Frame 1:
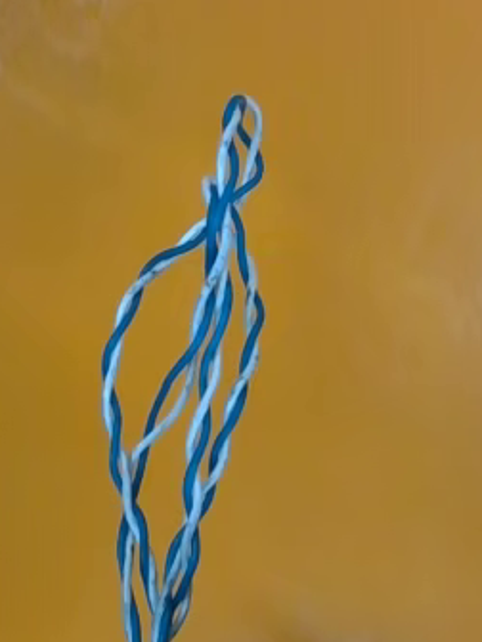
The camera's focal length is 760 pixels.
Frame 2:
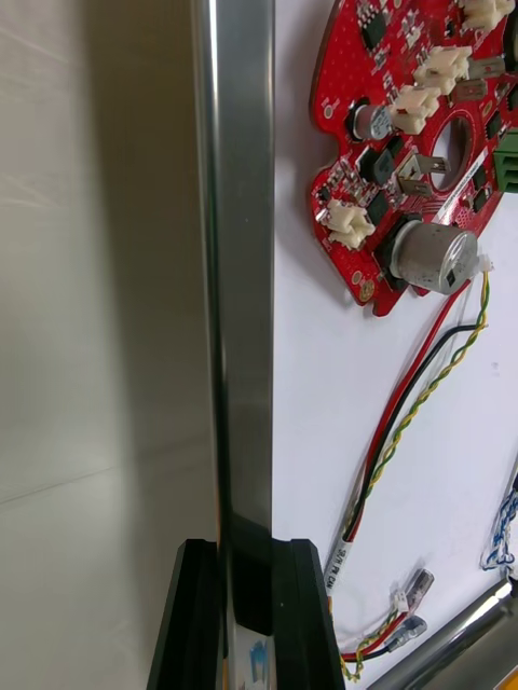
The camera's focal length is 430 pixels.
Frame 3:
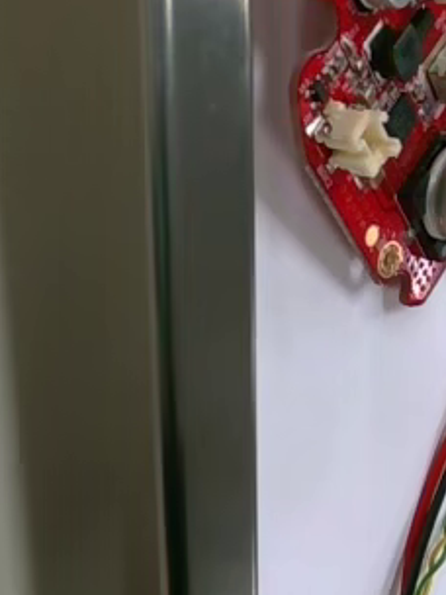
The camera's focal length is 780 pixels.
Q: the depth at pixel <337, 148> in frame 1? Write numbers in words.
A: fourteen centimetres
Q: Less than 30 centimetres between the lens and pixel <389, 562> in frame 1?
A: yes
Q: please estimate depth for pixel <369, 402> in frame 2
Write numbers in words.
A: twenty centimetres
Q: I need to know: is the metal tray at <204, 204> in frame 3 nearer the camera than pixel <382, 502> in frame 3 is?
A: yes
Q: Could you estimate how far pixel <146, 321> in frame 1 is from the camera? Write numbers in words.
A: fifteen centimetres
